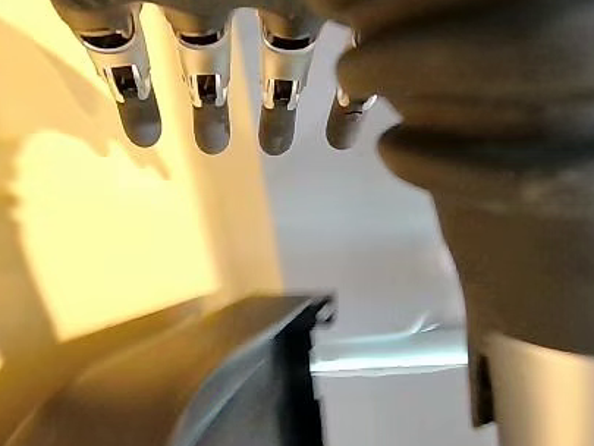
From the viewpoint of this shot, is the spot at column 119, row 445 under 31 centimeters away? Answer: yes
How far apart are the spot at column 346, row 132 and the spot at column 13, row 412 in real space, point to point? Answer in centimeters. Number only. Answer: 16.1
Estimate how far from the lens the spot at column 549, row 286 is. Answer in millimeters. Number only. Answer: 54
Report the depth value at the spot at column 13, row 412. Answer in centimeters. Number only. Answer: 15.4
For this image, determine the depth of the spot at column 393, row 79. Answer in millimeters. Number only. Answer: 66
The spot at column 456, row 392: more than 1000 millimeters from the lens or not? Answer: no
